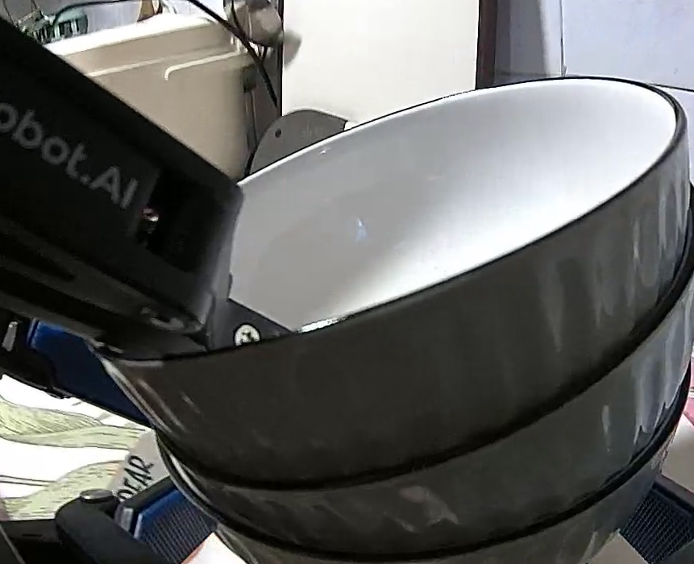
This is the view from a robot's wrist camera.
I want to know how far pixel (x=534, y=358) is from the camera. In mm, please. Somewhere near 68 mm.
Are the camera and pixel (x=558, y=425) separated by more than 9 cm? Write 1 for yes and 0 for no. 0
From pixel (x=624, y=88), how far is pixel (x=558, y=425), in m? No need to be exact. Estimated: 0.08 m.
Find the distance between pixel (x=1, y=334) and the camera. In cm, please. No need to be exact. Looks like 13 cm.
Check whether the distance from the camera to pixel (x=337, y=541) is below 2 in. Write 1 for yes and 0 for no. 0
